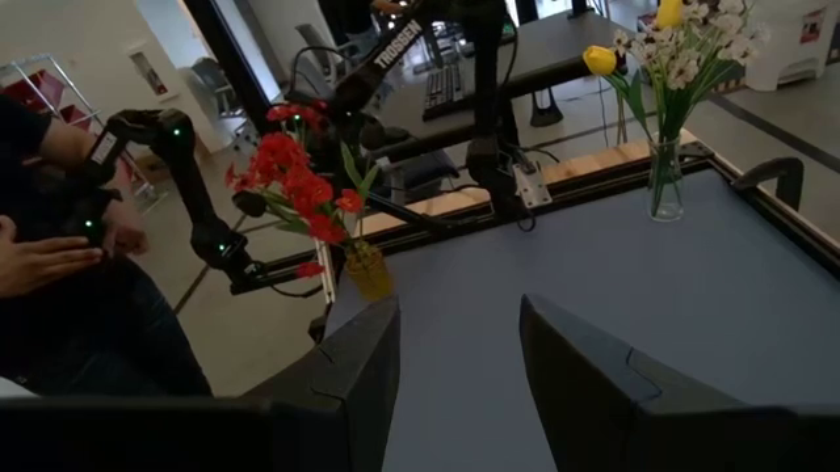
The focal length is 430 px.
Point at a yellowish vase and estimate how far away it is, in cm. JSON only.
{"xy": [368, 270], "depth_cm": 75.6}
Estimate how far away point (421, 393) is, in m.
0.584
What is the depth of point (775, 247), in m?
0.585
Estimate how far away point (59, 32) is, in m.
4.251
